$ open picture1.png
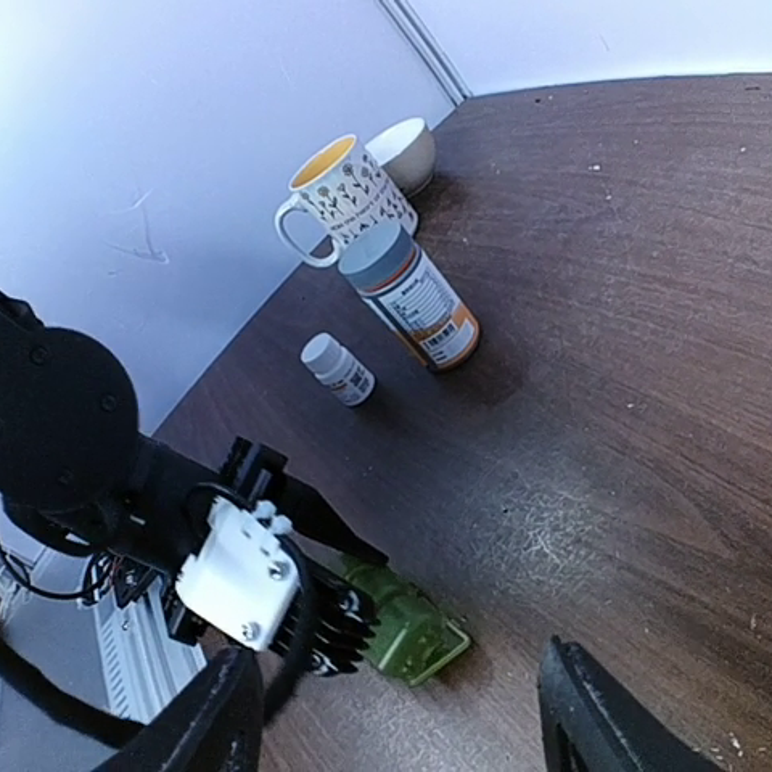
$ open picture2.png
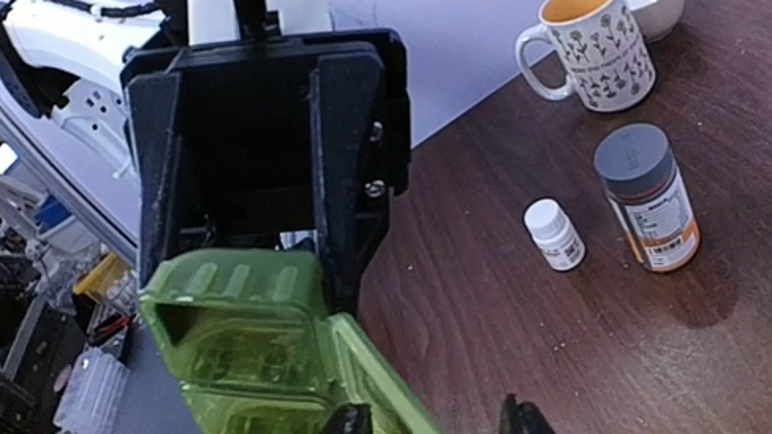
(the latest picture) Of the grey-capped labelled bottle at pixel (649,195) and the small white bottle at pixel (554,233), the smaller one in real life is the small white bottle.
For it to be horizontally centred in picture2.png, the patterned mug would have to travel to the left.
